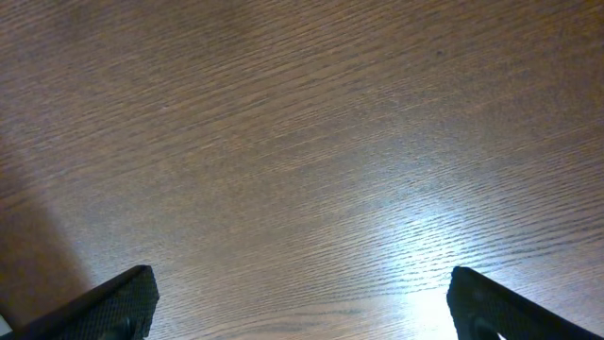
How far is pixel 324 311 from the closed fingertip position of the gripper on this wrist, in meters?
0.17

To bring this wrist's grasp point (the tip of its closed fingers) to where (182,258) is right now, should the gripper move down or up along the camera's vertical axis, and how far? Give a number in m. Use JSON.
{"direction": "down", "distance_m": 0.033}

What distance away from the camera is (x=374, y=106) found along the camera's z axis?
0.20m

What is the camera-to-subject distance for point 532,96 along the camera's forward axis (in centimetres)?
20.1

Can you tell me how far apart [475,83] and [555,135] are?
7.0 centimetres

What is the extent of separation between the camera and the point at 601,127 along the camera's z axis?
0.678 ft

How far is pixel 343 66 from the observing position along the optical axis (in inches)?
7.67

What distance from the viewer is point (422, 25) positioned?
18.8 cm

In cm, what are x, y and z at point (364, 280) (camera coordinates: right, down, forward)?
(5.1, 8.7, 23.9)

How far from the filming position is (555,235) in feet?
0.75

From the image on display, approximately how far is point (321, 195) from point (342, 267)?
0.205 ft

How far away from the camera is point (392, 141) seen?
0.21m

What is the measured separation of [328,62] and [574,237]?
22.7cm

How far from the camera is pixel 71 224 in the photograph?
0.23 metres

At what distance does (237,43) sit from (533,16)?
18.4 cm

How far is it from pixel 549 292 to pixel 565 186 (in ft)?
0.30

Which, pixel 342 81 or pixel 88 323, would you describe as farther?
pixel 342 81

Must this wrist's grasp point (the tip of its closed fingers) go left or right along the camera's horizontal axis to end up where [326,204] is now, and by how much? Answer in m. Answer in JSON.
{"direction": "right", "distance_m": 0.020}

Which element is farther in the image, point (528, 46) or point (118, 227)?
point (118, 227)

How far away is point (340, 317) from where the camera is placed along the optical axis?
0.819ft

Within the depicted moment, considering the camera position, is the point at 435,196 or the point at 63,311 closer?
the point at 63,311

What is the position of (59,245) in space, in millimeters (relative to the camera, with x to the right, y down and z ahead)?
(-181, 58, 229)

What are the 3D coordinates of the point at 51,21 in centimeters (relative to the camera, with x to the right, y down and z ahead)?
(-15.2, -9.1, 18.6)

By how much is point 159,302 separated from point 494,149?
0.28 metres

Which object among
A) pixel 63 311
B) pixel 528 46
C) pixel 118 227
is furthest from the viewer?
pixel 118 227

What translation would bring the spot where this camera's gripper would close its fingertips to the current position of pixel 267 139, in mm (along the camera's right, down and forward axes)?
(-21, -55, 113)

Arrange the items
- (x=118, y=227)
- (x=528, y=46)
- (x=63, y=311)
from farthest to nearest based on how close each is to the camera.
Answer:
1. (x=118, y=227)
2. (x=528, y=46)
3. (x=63, y=311)
